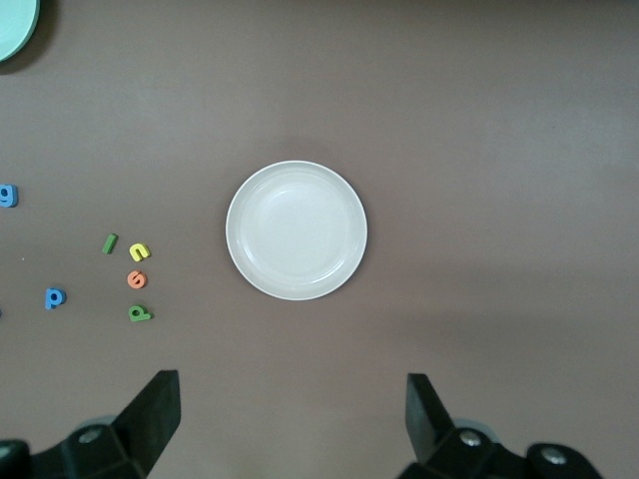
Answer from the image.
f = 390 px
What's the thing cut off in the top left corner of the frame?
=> a mint green plate
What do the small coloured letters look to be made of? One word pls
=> Plastic
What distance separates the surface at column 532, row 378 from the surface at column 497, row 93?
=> About 42.9 cm
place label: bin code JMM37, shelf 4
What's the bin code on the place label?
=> JMM37
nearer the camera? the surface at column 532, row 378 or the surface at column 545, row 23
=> The surface at column 545, row 23
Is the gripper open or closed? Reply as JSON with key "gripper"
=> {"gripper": "open"}
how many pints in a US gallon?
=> 8 pints
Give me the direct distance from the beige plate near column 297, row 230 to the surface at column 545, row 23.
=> About 43.8 cm
